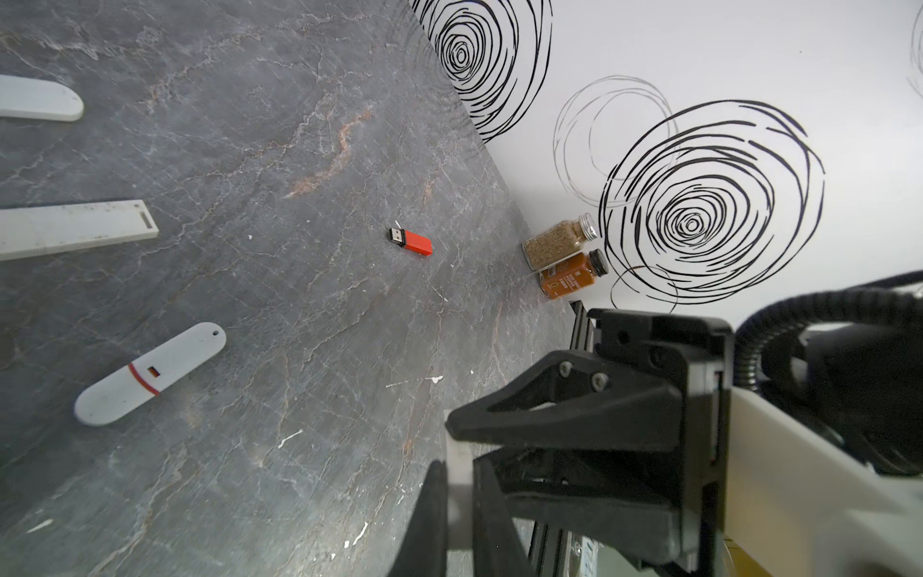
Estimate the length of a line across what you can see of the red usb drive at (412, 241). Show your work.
Physical span: about 4.8 cm
Edges: (390, 233), (432, 249)
Apparent span = sqrt((432 - 390)^2 + (249 - 233)^2) = 45 px
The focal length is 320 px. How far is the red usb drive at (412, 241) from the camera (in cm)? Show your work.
Distance from the camera = focal length * physical span / apparent span = 320 * 4.8 / 45 = 34.1 cm
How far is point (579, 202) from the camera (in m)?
0.628
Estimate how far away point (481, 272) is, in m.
0.430
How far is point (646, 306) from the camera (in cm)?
66.7
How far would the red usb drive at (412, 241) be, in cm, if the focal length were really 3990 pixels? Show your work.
Distance from the camera = focal length * physical span / apparent span = 3990 * 4.8 / 45 = 425.6 cm
